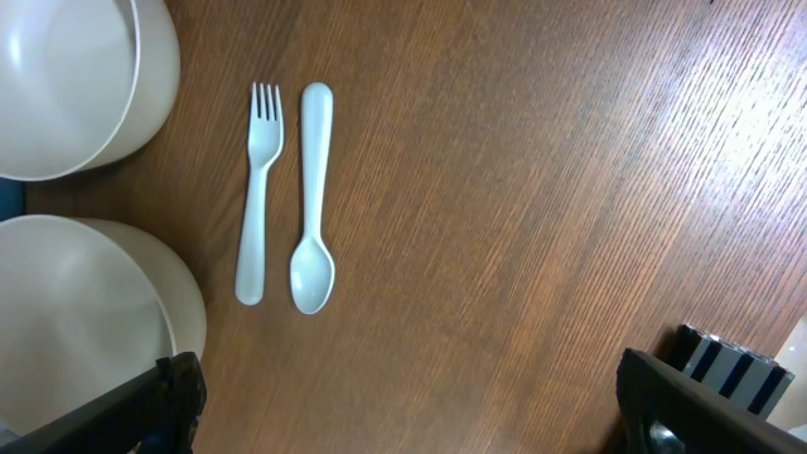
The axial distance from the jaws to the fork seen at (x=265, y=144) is 0.215 metres.
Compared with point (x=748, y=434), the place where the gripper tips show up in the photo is higher.
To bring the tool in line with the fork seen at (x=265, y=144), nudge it left.
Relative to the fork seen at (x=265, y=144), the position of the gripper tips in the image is lower.
